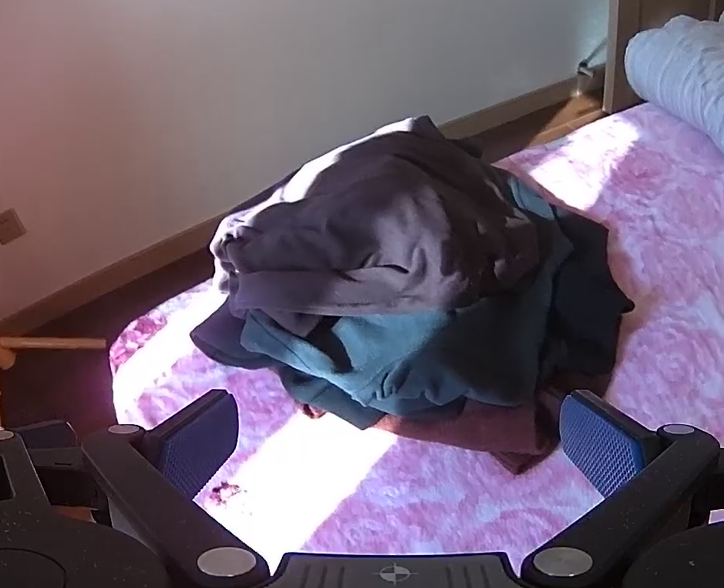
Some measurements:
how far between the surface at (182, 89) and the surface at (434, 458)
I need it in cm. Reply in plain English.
Between the surface at (182, 89) and the surface at (434, 458), the distance is 107.8 centimeters.
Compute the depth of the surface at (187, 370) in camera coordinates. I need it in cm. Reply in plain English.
The surface at (187, 370) has a depth from the camera of 57.9 centimeters.
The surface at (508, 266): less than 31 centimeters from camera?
no
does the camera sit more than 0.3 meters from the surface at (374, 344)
yes
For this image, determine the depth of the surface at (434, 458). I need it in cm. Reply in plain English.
From where the picture was taken, the surface at (434, 458) is about 49.3 centimeters away.
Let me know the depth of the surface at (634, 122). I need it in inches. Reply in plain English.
Relative to the camera, the surface at (634, 122) sits at a depth of 30.5 inches.
